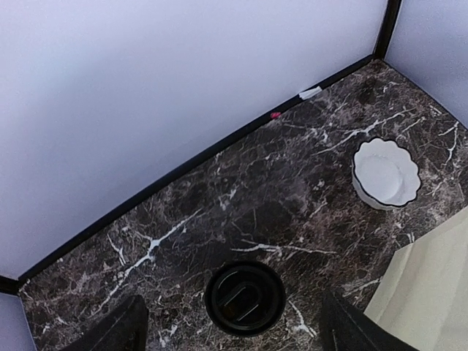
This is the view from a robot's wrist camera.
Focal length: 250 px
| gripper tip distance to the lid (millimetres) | 167 |
